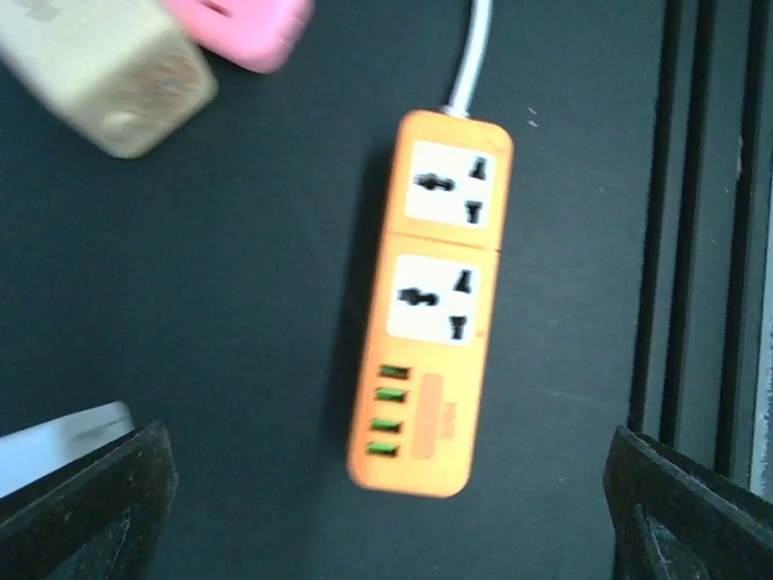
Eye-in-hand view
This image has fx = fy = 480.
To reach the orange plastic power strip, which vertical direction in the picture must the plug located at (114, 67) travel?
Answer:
down
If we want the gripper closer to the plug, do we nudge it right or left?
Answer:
left
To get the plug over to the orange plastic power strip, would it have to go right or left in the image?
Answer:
right
